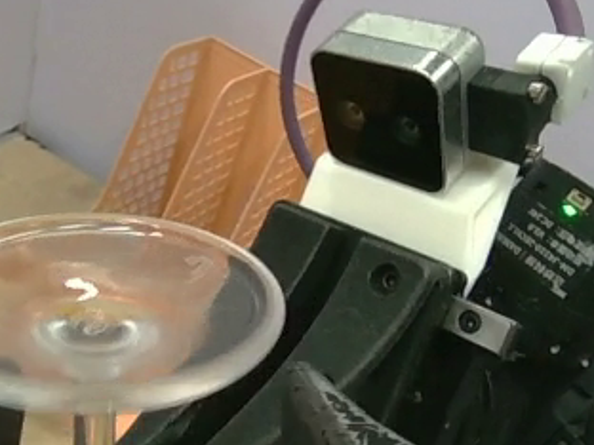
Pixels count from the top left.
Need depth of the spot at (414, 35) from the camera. about 20.0 centimeters
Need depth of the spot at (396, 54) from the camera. about 19.5 centimeters
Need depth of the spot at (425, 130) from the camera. about 20.0 centimeters
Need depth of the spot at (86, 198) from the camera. about 96.5 centimeters
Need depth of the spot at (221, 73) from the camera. about 82.1 centimeters
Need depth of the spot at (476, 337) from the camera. about 19.3 centimeters
